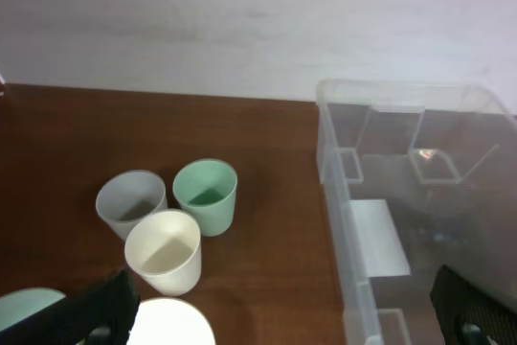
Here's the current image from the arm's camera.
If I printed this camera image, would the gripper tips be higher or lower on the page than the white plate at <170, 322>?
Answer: higher
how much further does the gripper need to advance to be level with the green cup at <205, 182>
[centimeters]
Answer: 30.3
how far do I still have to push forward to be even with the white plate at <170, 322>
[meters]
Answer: 0.149
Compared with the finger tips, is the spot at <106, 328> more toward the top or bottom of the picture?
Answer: bottom
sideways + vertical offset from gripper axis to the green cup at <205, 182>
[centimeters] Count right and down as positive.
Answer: [-11.2, 12.5]
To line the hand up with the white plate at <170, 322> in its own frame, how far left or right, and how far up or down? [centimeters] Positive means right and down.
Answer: [-12.1, 20.9]
